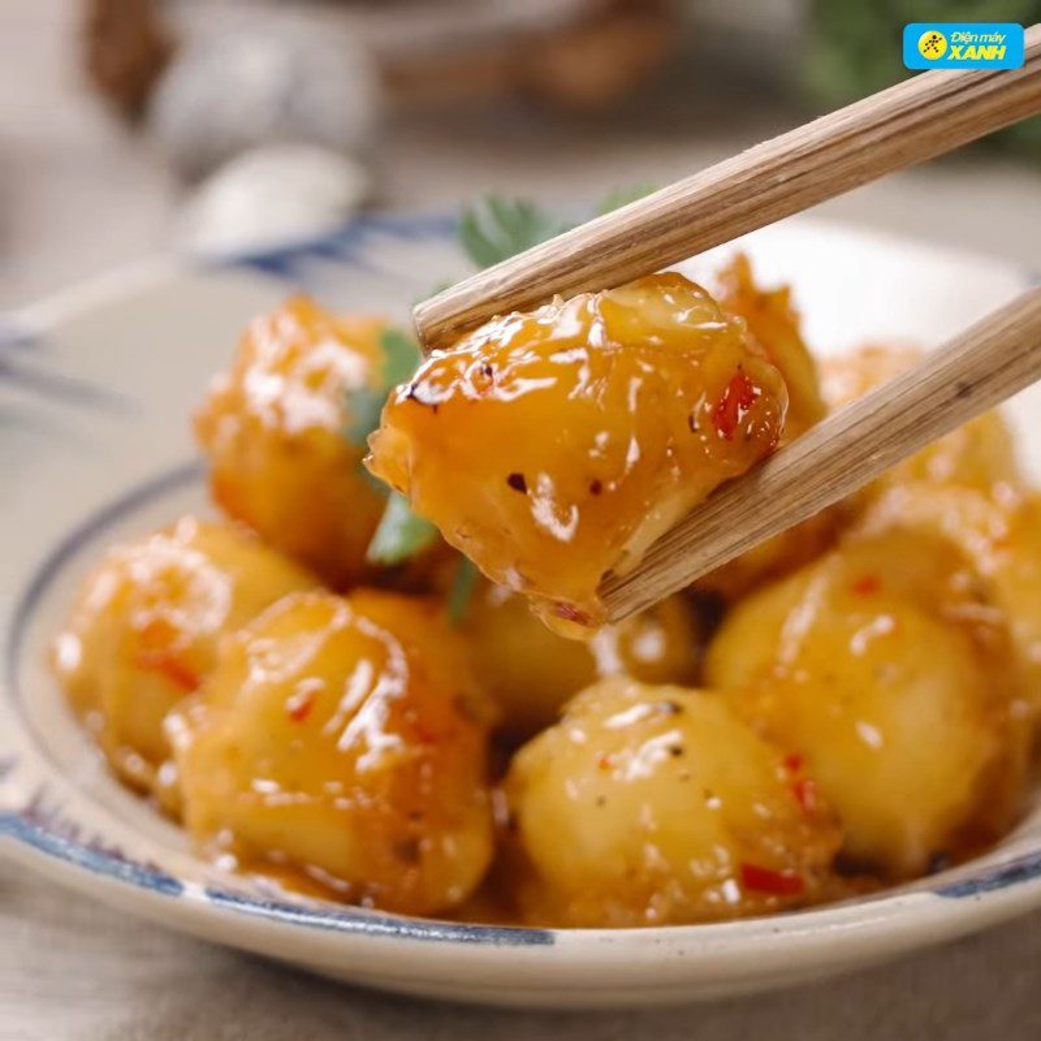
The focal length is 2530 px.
- Width of the fried dough ball at (578, 433) please.
- 0.032 m
- Find the distance between the red chili flake at (770, 881) and the camera.
A. 0.248 m
B. 0.426 m
C. 0.733 m
D. 0.144 m
- A
